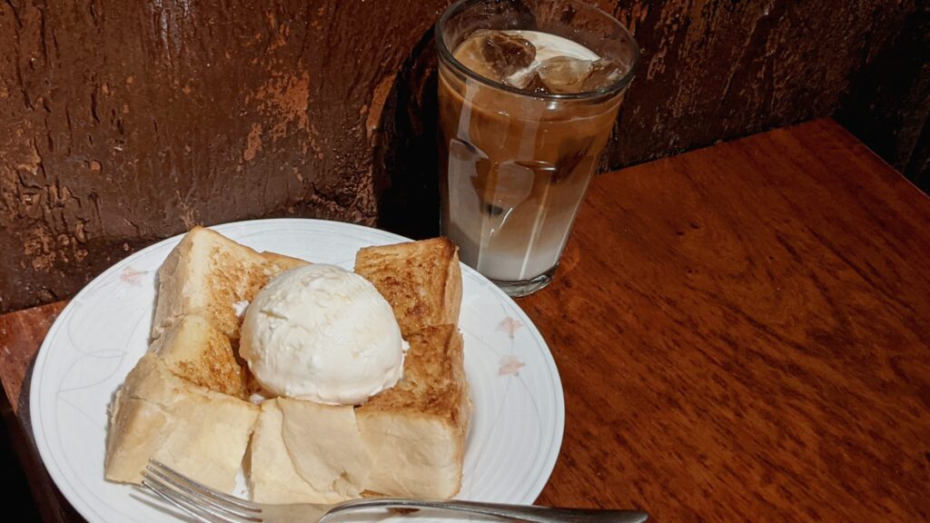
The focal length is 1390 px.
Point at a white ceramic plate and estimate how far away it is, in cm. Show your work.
Position in the image: (123, 339)
Edges: (37, 369), (558, 379)
Size in the image = sqrt((558 - 37)^2 + (379 - 369)^2) = 521 px
Physical size: about 22.2 cm
Depth = focal length * physical size / size in the image = 1390 * 22.2 / 521 = 59.2 cm
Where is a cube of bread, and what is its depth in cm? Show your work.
Position in the image: (420, 419)
Edges: (403, 494), (442, 325)
Size in the image = sqrt((442 - 403)^2 + (494 - 325)^2) = 173 px
Physical size: about 7.0 cm
Depth = focal length * physical size / size in the image = 1390 * 7.0 / 173 = 56.2 cm
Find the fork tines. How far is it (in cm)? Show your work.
Position in the image: (197, 497)
Edges: (143, 474), (261, 521)
Size in the image = sqrt((261 - 143)^2 + (521 - 474)^2) = 127 px
Physical size: about 4.9 cm
Depth = focal length * physical size / size in the image = 1390 * 4.9 / 127 = 53.6 cm
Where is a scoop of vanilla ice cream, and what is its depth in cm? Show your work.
Position in the image: (322, 337)
Edges: (244, 320), (402, 356)
Size in the image = sqrt((402 - 244)^2 + (356 - 320)^2) = 162 px
Physical size: about 6.7 cm
Depth = focal length * physical size / size in the image = 1390 * 6.7 / 162 = 57.5 cm
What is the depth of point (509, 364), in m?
0.616
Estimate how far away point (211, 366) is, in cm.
57.5
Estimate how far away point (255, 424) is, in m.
0.555
